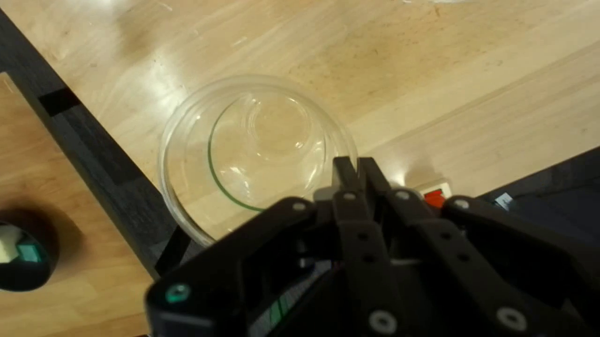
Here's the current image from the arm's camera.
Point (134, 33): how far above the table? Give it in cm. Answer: 0.0 cm
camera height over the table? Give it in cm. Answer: 37.3 cm
